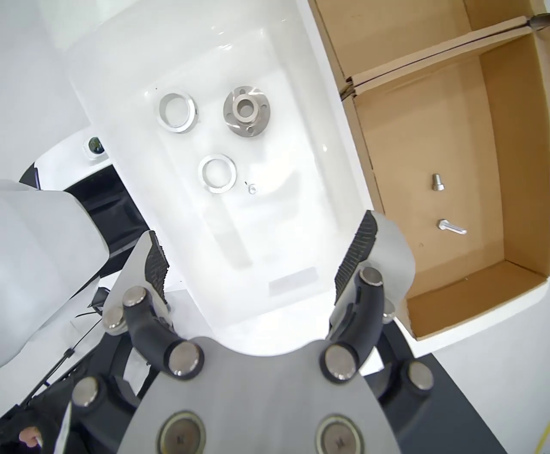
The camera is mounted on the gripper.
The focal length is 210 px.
The camera sees the translucent white plastic tray at column 300, row 64 at a depth of 23.1 centimetres.
The z-distance from the camera to the spot at pixel column 406, row 67 is 17.3 centimetres.
Subtracting the depth of the spot at pixel column 411, row 35 from that of the spot at pixel column 421, row 322 gives 5.4 centimetres.
Between the spot at pixel column 472, row 322 and the spot at pixel column 110, row 43, the one closer to the camera is the spot at pixel column 110, row 43.
